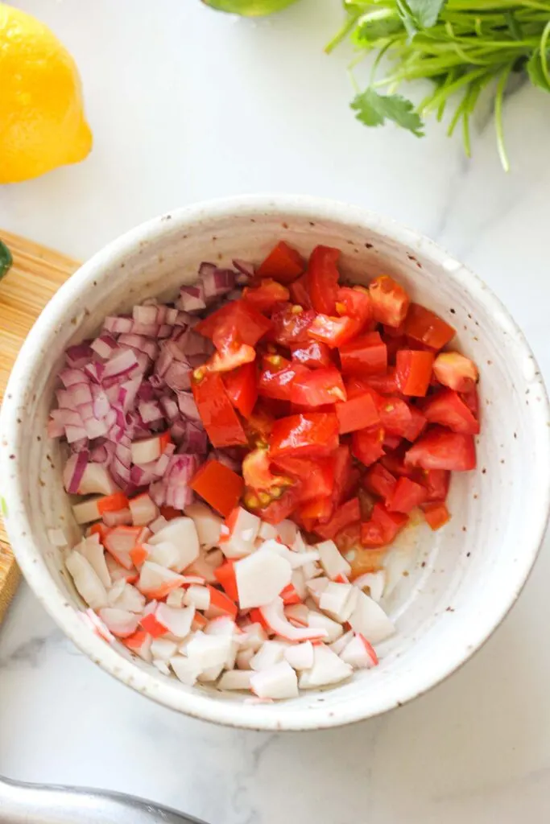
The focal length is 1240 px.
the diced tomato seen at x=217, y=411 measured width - 1.0 centimeters
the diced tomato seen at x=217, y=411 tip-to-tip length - 2.5 centimeters
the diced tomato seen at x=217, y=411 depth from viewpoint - 37.0 centimeters
